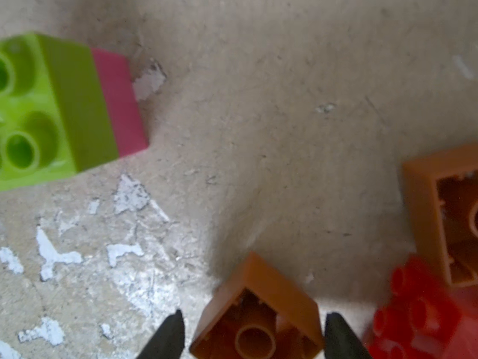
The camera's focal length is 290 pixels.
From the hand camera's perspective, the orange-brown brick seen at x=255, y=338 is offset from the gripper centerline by 0.3 cm down.
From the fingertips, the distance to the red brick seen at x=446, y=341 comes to 5.5 cm.
